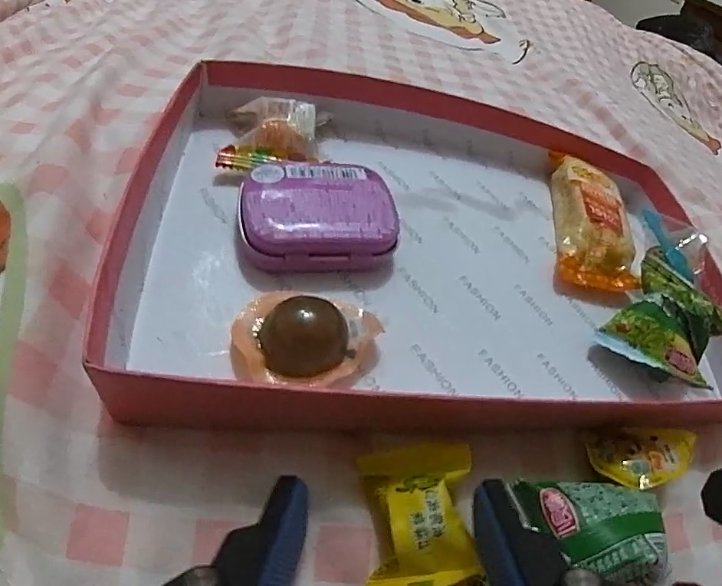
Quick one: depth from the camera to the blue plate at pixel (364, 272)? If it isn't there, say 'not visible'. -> not visible
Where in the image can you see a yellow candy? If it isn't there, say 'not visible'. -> (421, 527)
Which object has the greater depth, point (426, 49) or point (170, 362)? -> Point (426, 49).
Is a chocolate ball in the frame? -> Yes.
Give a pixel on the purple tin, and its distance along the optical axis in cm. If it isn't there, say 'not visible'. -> (318, 218), 16.4 cm
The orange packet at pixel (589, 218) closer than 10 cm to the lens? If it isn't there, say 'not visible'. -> No.
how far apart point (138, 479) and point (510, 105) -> About 38.9 cm.
